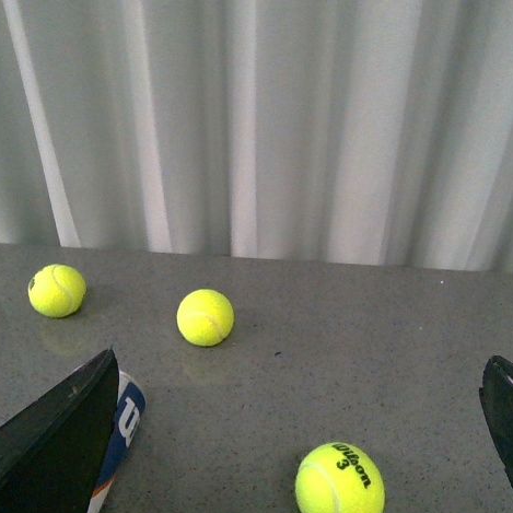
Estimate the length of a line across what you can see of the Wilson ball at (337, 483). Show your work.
Real size ≈ 6.5 cm
Edge pixels: (294, 483), (383, 483)
Size in the image = 383 − 294 = 89 px
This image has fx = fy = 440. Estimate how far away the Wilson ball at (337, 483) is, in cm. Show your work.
Depth = focal length × real size / size in the image = 440 × 6.5 / 89 = 32.1 cm
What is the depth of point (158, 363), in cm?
50.2
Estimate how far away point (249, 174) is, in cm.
65.2
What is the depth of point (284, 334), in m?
0.555
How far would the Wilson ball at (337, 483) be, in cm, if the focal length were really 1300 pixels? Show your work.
Depth = focal length × real size / size in the image = 1300 × 6.5 / 89 = 94.9 cm
